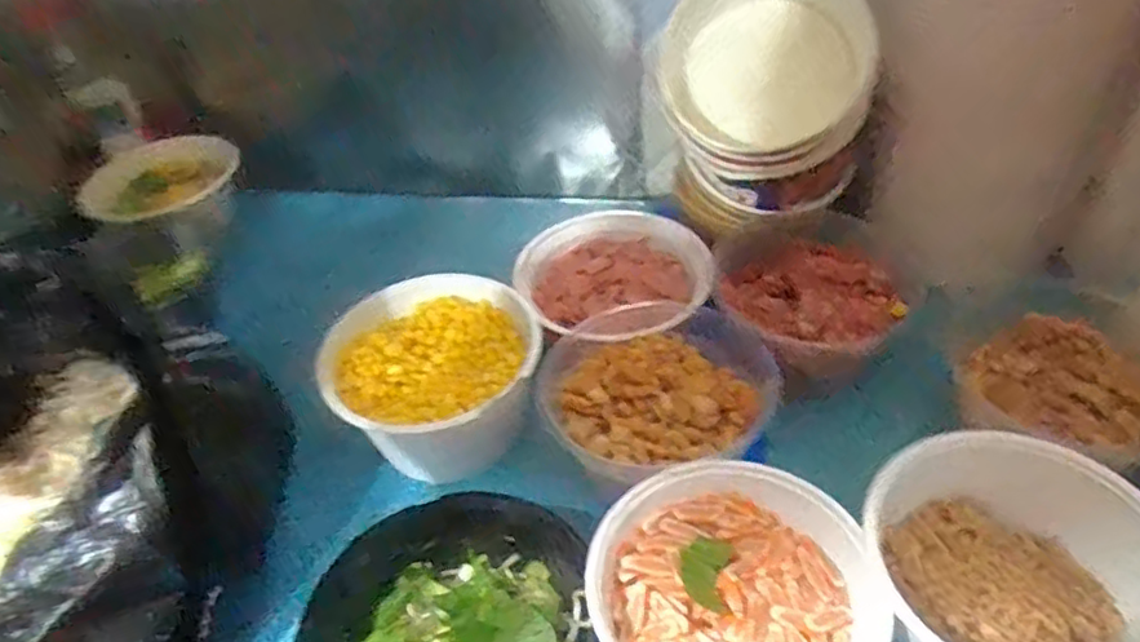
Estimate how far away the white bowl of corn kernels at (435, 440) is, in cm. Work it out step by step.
Endpoints: (313, 363), (537, 363)
True size ≈ 18.5 cm
Apparent size = 537 − 313 = 224 px
Focal length ≈ 770 px
Depth = focal length × true size / apparent size = 770 × 18.5 / 224 = 63.6 cm
